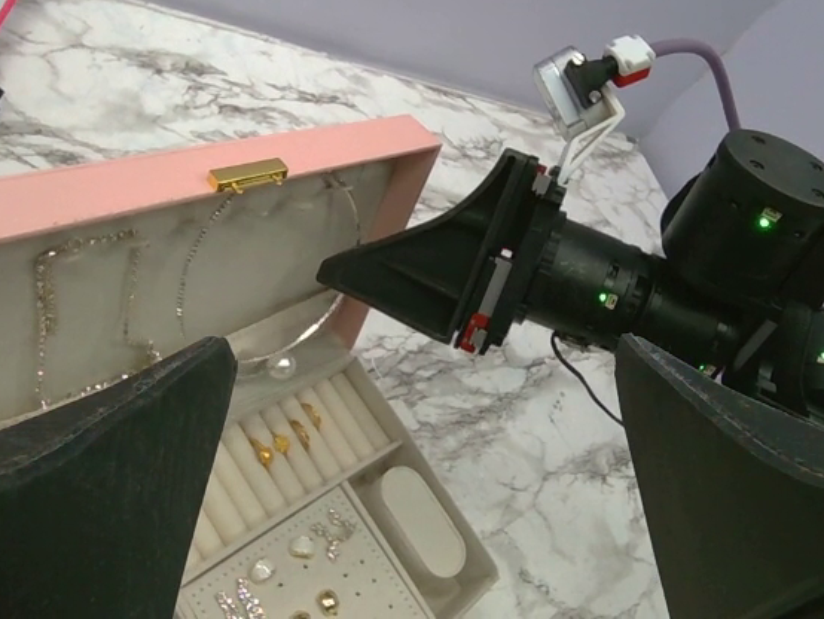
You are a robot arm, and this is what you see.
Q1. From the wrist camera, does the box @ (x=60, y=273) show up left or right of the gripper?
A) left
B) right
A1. A) left

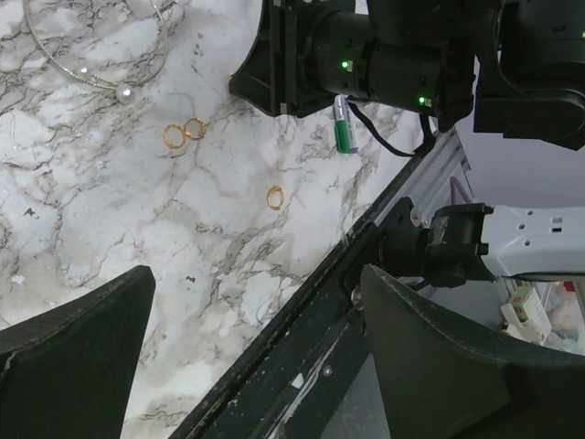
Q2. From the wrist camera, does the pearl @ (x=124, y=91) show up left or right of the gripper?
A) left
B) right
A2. A) left

